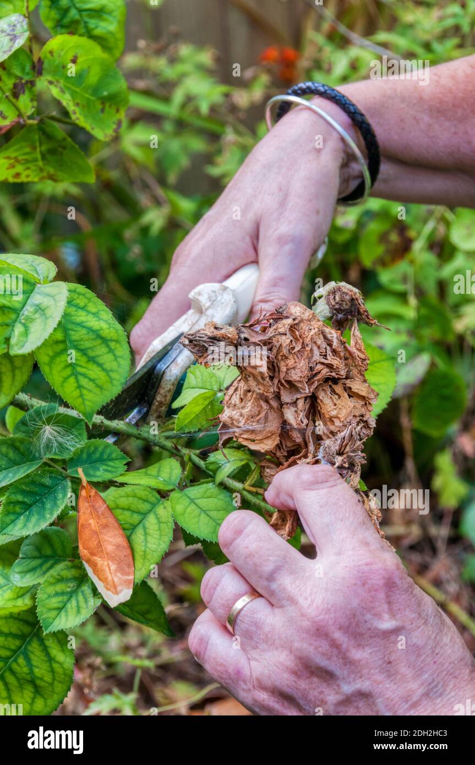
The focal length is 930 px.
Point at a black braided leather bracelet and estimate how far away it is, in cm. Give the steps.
Position in the image: (353, 118)
Edge pixels: (306, 82), (376, 178)
Span in pixels = sqrt((376 - 306)^2 + (178 - 82)^2) = 119 px
True span: about 6.5 cm
Depth = focal length * true span / span in pixels = 930 * 6.5 / 119 = 50.8 cm
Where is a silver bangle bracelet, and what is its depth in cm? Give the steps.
Position in the image: (333, 125)
Edge pixels: (282, 94), (370, 180)
Span in pixels = sqrt((370 - 282)^2 + (180 - 94)^2) = 123 px
True span: about 6.7 cm
Depth = focal length * true span / span in pixels = 930 * 6.7 / 123 = 50.7 cm
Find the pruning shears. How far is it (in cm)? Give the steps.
Position in the image: (178, 356)
Edge pixels: (105, 439), (254, 263)
Span in pixels = sqrt((254 - 105)^2 + (439 - 263)^2) = 231 px
True span: about 10.6 cm
Depth = focal length * true span / span in pixels = 930 * 10.6 / 231 = 42.7 cm
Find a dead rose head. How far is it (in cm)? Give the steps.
Position in the image: (299, 386)
Edge pixels: (283, 306), (375, 519)
Span in pixels = sqrt((375 - 283)^2 + (519 - 306)^2) = 232 px
True span: about 9.5 cm
Depth = focal length * true span / span in pixels = 930 * 9.5 / 232 = 38.1 cm
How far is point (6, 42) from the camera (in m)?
0.39
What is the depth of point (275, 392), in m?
0.38
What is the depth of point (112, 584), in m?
0.37
